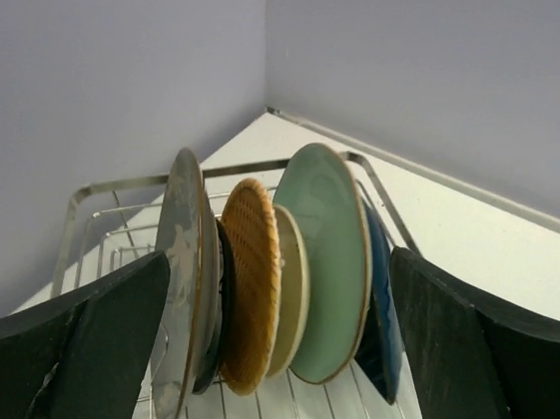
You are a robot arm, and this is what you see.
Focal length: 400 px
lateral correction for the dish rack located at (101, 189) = left
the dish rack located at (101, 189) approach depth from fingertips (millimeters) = 186
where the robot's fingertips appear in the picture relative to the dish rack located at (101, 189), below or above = below
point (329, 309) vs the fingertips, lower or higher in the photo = lower
